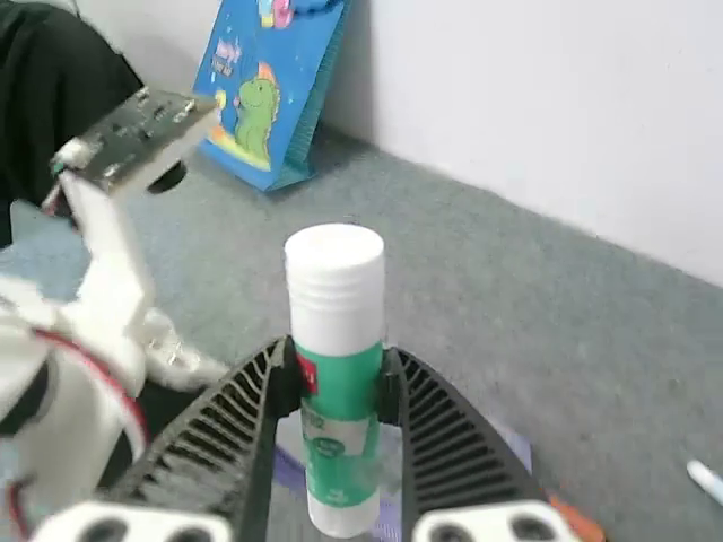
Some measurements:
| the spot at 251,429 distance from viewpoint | 10 cm |
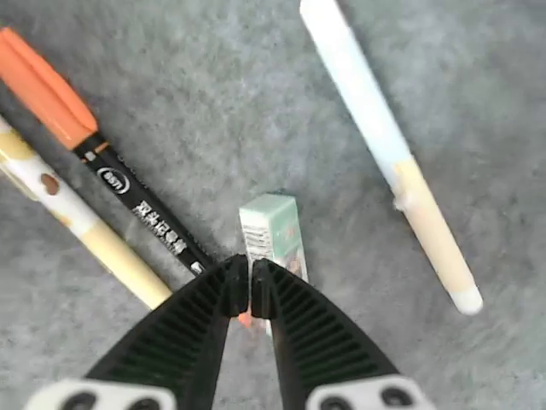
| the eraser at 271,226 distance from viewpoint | 14 cm |
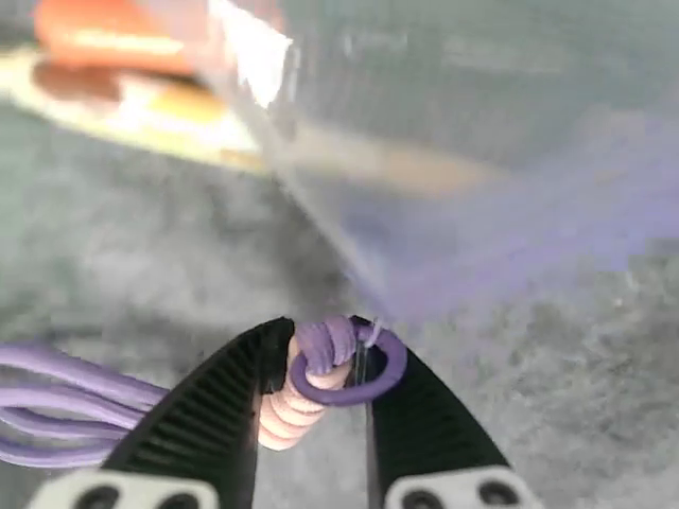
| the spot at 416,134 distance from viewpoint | 11 cm |
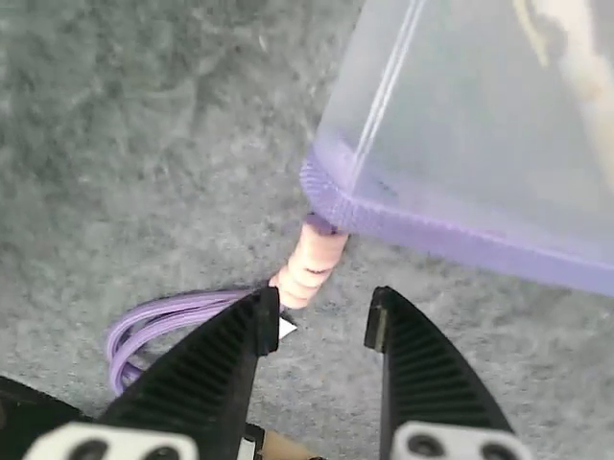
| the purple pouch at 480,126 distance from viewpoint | 13 cm |
